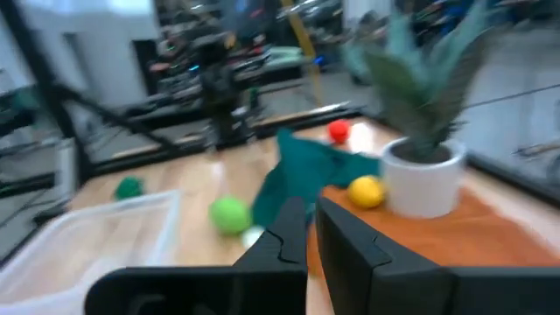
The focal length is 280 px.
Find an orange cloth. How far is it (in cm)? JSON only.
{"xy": [471, 237], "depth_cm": 31.4}
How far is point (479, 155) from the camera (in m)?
0.46
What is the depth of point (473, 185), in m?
0.41
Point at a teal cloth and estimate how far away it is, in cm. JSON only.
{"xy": [313, 166], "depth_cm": 48.3}
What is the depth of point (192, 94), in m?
0.56
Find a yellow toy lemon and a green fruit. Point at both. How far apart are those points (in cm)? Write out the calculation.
Yellow toy lemon: at (366, 191), depth: about 38.5 cm
Green fruit: at (230, 214), depth: about 37.9 cm
Gap in the image plane: about 18.6 cm
Depth gap = 38.5 - 37.9 = 0.6 cm
Total distance = sqrt(gap in the image plane^2 + depth gap^2) = sqrt(18.6^2 + 0.6^2) = 18.6 cm
